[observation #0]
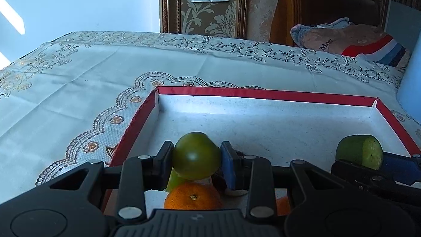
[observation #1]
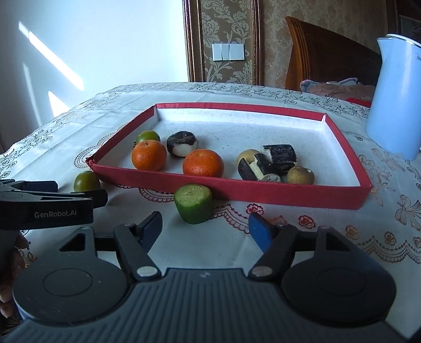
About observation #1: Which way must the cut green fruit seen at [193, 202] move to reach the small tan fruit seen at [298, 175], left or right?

Right.

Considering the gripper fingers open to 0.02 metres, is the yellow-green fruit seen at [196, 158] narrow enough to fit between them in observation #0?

No.

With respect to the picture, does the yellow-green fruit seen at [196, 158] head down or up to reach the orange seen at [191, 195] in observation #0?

Down.

